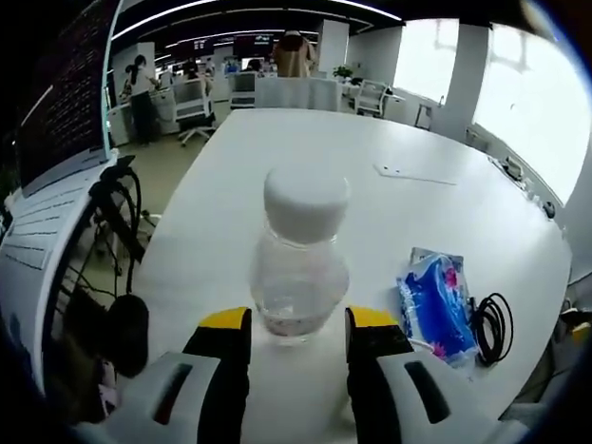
Of the spot at (276, 275) and the spot at (375, 230), which one is farther from the camera? spot at (375, 230)
How far does the spot at (417, 131) lie from the point of view of this shot? Report lengths in mm. Just the number. 852
Give me the depth of the spot at (426, 266). Report lengths in mm. Just the number. 207
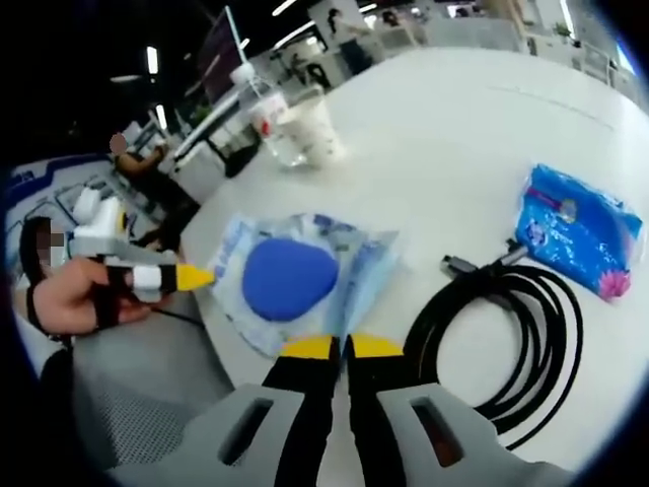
Of the spot at (355, 273) and the spot at (369, 91), which one is farther from the camera? spot at (369, 91)
How far does the spot at (506, 195) lie from the point of view of this shot? Report lengths in mm. Just the number. 138
Give me the depth of the spot at (193, 167). Report lengths in mm. Just the number. 1352
